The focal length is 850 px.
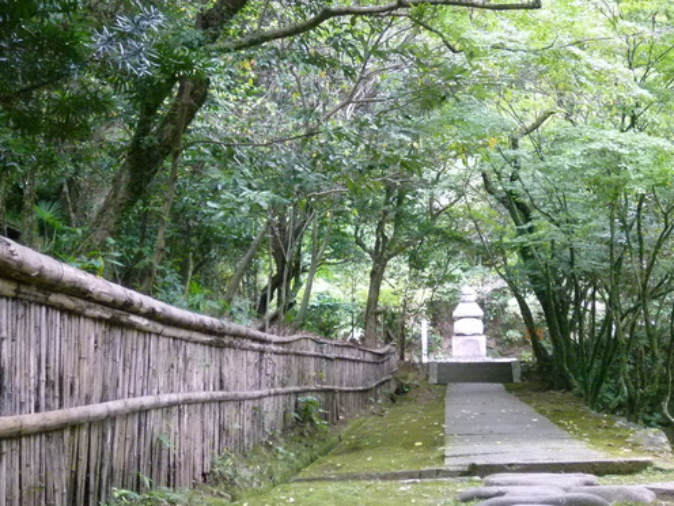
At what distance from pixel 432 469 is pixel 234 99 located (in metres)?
5.78

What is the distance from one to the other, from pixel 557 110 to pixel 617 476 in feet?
26.8

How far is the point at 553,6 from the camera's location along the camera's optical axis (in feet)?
35.9

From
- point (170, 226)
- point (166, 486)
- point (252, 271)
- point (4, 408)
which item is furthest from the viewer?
point (252, 271)

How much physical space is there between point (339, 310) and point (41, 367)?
18.8 m

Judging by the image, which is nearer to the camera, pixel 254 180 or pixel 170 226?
pixel 254 180

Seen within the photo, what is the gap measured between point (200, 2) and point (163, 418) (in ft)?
11.8

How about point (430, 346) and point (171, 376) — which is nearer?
point (171, 376)

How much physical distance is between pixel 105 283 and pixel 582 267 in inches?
481

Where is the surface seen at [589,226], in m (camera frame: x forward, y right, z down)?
(14.57, 4.33, -0.46)

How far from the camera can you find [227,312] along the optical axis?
354 inches

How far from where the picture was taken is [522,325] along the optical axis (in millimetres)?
28318

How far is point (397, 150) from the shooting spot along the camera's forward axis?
9252 millimetres

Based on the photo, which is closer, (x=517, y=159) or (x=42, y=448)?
(x=42, y=448)

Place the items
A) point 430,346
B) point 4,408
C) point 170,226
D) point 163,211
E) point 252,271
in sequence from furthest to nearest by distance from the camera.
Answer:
point 430,346 > point 252,271 > point 170,226 > point 163,211 > point 4,408

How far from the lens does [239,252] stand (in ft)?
51.1

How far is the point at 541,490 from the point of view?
5.75 metres

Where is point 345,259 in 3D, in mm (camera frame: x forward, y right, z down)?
(20643, 215, 149)

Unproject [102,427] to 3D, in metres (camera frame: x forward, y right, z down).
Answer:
(4.84, -1.32, 0.99)

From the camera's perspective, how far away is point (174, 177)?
8054 mm

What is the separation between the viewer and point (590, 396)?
53.6 feet

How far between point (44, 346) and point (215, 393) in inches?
118

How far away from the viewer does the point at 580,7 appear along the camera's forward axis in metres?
10.9
